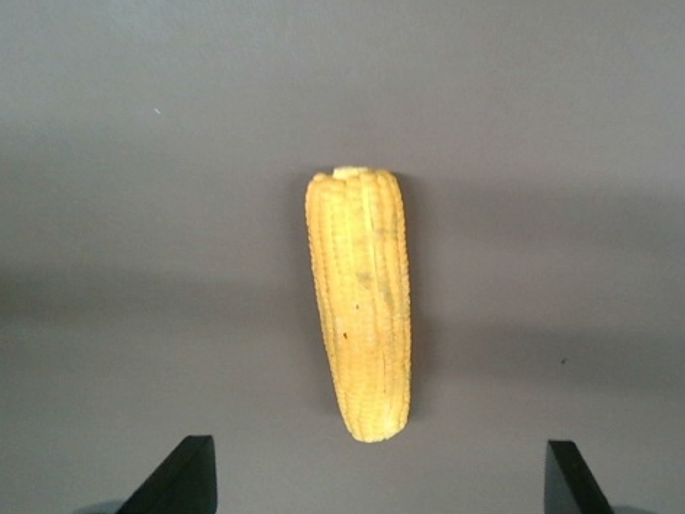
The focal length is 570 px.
A gripper closing on the corn near (361, 321) needs an opening of about 0.049 m.
The span of the corn near (361, 321) along its longest direction is 0.156 m.
